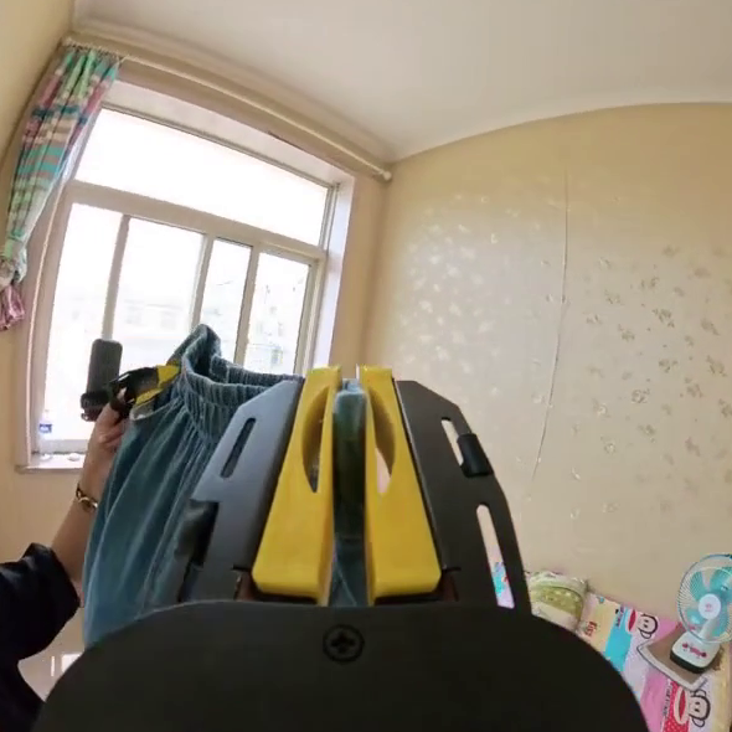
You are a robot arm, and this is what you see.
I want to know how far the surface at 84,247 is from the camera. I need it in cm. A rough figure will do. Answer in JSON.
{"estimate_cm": 152}
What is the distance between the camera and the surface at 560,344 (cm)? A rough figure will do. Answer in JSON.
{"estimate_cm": 164}
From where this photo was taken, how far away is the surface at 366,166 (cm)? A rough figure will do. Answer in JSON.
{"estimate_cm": 248}
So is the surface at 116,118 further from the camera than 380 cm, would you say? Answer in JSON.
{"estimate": false}
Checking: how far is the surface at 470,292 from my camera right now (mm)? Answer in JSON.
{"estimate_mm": 2058}
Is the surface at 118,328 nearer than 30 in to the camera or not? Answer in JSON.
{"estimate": false}
